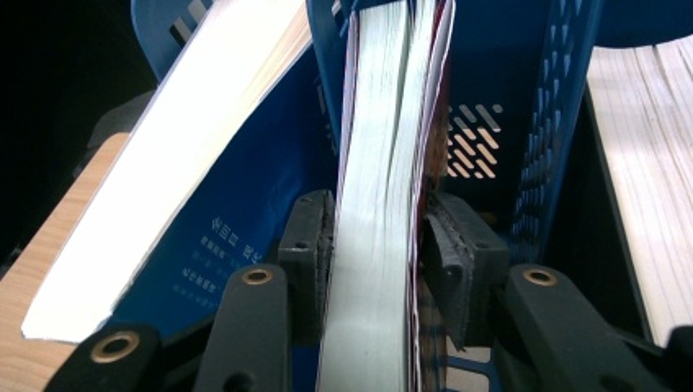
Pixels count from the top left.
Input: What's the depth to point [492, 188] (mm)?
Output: It's 309 mm away.
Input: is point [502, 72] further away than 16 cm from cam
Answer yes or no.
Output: yes
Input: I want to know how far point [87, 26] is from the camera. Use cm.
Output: It's about 138.5 cm away.
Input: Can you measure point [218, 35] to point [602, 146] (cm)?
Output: Around 16.2 cm, point to point.
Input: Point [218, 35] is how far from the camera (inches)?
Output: The camera is 6.4 in from point [218, 35].
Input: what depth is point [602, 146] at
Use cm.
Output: Roughly 11.6 cm from the viewpoint.
